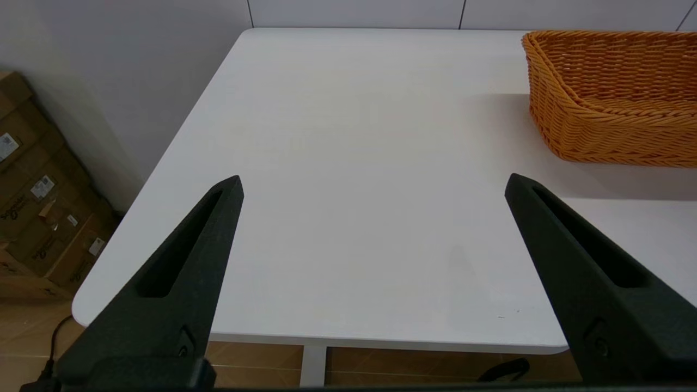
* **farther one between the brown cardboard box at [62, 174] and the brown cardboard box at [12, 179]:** the brown cardboard box at [62, 174]
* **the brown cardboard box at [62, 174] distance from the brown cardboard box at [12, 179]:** 13.4 centimeters
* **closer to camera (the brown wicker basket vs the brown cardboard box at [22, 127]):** the brown wicker basket
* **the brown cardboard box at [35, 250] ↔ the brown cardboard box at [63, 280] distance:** 14.0 centimeters
